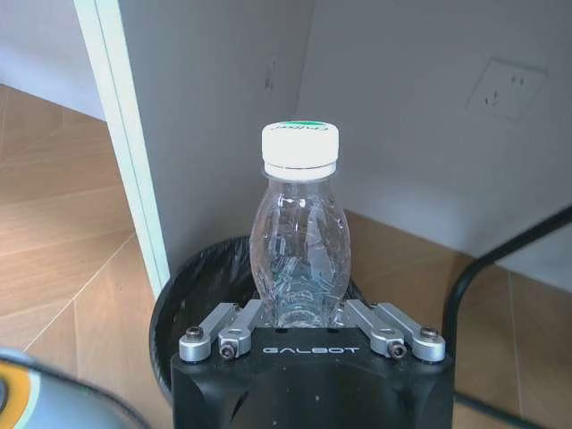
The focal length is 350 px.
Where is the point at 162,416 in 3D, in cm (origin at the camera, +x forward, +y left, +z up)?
(53.4, 18.4, -30.4)

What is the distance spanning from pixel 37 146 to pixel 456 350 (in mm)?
1106

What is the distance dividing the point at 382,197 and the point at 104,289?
2.067 ft

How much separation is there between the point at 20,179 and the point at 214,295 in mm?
688

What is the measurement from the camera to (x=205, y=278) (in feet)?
1.438

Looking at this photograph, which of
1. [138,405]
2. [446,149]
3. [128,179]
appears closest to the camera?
[128,179]

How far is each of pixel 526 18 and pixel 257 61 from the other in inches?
16.01

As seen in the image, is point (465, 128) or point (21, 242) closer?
point (465, 128)

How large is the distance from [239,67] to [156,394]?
0.504m

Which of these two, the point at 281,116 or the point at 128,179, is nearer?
the point at 128,179

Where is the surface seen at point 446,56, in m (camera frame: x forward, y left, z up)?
(0.585, -0.278, 0.274)

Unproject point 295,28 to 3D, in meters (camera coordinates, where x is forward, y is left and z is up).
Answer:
(0.565, -0.022, 0.310)

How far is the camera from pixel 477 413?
599 mm

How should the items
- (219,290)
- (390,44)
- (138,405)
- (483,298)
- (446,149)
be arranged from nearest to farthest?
1. (219,290)
2. (138,405)
3. (390,44)
4. (446,149)
5. (483,298)

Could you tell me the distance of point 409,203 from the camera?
2.655ft

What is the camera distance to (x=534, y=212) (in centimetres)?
70.1

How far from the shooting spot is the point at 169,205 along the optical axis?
0.378 metres

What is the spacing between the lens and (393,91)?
65.7 cm

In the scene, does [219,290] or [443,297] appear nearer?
[219,290]

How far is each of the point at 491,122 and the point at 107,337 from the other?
779 mm

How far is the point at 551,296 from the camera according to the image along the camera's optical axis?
30.73 inches

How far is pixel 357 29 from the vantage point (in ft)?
2.002

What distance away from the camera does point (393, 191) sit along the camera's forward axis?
31.72 inches
